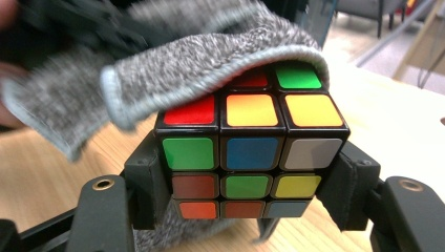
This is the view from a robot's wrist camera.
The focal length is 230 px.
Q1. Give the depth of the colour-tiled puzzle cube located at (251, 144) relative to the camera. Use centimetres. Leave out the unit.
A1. 6.8

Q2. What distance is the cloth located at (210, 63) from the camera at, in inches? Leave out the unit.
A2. 3.4

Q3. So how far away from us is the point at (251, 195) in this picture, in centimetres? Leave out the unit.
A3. 8.5

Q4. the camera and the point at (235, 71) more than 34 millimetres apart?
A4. Yes

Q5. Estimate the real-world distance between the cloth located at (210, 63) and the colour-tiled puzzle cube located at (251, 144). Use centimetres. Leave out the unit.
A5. 3.7

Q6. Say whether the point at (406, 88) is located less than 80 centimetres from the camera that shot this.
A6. Yes

